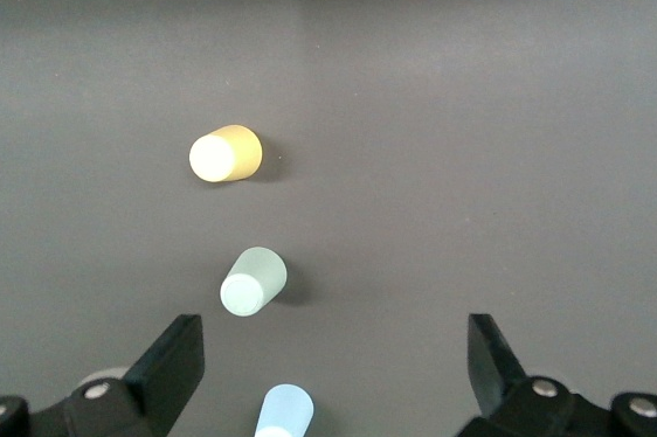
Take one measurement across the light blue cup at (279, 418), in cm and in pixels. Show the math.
Real span ≈ 6.5 cm
Endpoints: (261, 413), (306, 426)
Span in the image = sqrt((306 - 261)^2 + (426 - 413)^2) = 47 px
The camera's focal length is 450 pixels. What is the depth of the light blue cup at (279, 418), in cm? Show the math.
Distance = focal length * real span / span in the image = 450 * 6.5 / 47 = 62.2 cm
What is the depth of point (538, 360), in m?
0.637
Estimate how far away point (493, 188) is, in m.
0.608
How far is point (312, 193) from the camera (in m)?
0.628
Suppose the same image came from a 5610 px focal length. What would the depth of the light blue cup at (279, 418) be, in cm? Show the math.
Distance = focal length * real span / span in the image = 5610 * 6.5 / 47 = 775.9 cm
